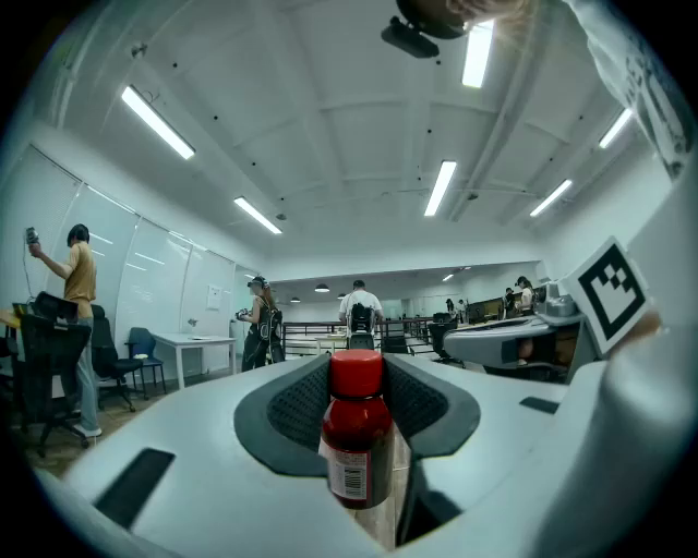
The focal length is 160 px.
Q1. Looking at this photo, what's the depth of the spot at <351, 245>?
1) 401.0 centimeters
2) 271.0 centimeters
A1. 1) 401.0 centimeters

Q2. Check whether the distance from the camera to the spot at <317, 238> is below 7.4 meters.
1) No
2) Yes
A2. 2) Yes

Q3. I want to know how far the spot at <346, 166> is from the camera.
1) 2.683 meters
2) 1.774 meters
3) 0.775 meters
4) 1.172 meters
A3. 1) 2.683 meters

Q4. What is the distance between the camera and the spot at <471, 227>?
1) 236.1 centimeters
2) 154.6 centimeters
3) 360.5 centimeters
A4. 3) 360.5 centimeters

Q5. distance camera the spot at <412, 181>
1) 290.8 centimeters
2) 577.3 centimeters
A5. 1) 290.8 centimeters

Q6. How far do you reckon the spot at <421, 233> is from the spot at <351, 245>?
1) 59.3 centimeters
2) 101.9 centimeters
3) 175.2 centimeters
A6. 3) 175.2 centimeters

